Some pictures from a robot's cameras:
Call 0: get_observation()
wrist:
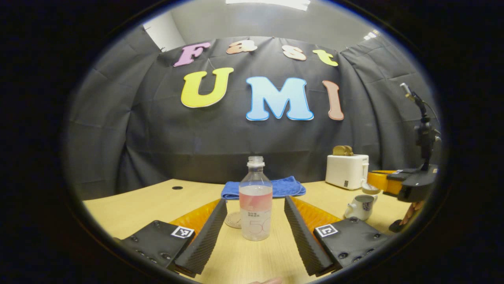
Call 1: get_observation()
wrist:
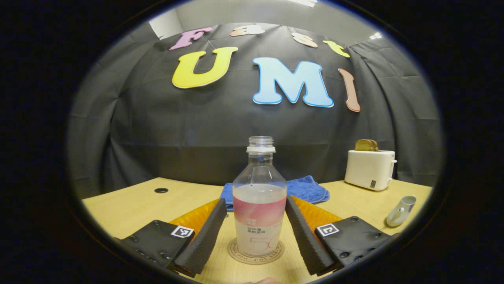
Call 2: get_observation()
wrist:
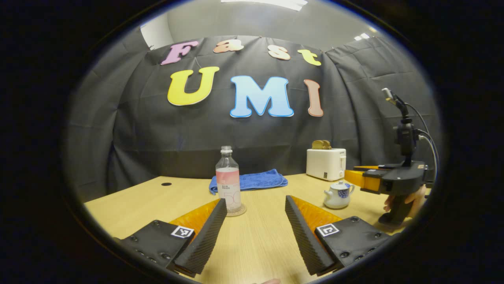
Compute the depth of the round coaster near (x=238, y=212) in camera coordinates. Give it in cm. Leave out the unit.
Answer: 31.3
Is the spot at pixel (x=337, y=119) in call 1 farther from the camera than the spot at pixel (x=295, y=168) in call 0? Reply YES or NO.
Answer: NO.
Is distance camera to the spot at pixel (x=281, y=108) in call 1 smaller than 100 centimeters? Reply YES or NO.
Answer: YES.
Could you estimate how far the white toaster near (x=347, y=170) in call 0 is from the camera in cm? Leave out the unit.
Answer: 43.4
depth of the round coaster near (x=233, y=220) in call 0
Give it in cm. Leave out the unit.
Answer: 28.4
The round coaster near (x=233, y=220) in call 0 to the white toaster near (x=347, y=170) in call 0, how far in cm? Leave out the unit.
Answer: 50.8
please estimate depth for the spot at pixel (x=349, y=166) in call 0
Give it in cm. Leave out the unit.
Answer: 42.4
